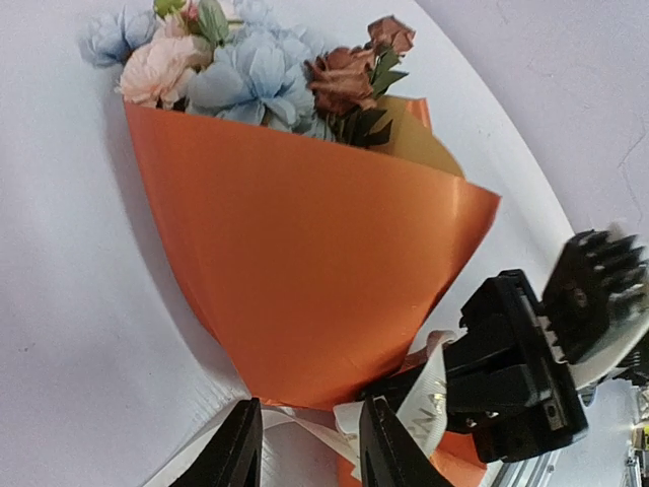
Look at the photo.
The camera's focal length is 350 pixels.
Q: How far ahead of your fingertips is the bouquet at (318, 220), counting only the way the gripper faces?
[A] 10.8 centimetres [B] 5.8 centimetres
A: B
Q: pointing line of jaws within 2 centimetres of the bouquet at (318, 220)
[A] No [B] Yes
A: A
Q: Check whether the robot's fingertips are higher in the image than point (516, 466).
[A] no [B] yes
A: B
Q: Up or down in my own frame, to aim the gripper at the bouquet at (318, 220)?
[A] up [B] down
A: A
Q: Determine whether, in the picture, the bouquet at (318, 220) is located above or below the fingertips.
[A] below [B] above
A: B
